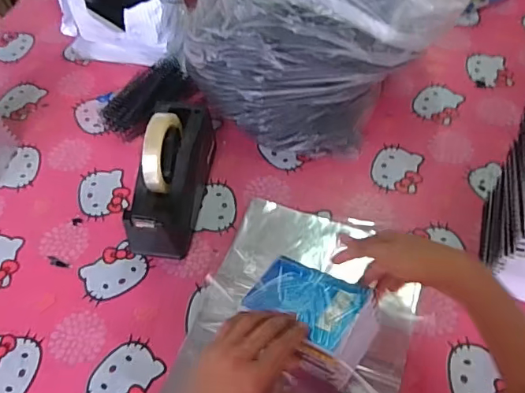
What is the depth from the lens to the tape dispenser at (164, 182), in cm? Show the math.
Edge pixels: (189, 105), (152, 257)
True size across the line of sight ≈ 21.3 cm
Size in the image = √((189 − 152)² + (257 − 105)²) = 156 px
Focal length ≈ 480 px
Distance from the camera = focal length × true size / size in the image = 480 × 21.3 / 156 = 65.5 cm
